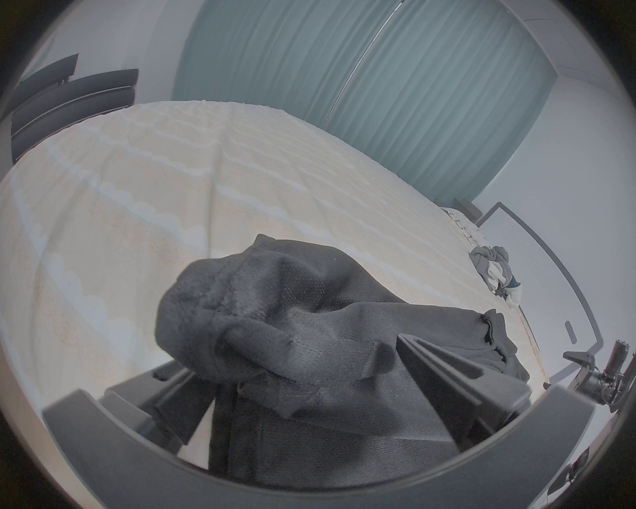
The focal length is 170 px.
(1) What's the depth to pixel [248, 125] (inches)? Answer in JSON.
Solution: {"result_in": 13.8}
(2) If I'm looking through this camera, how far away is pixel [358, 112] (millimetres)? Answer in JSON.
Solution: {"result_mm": 1136}
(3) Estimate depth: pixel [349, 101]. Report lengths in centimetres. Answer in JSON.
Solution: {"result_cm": 108.5}
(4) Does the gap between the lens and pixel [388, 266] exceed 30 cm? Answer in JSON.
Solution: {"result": false}
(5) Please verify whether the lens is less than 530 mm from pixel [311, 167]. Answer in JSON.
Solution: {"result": true}
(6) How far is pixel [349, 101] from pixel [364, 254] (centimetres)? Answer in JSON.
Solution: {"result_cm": 153.5}
